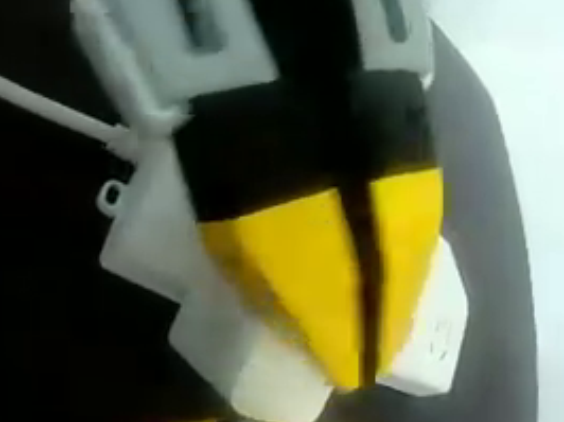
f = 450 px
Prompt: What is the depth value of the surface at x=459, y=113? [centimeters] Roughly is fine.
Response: roughly 51 centimeters

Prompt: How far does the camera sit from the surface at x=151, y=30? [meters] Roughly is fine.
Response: roughly 0.07 meters

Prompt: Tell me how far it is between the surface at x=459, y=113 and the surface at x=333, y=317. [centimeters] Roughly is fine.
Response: roughly 49 centimeters

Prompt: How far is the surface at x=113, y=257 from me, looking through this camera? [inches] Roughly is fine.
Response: roughly 6 inches

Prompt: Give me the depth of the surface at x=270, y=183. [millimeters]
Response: roughly 78 millimeters

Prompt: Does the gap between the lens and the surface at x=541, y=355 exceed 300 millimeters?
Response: yes

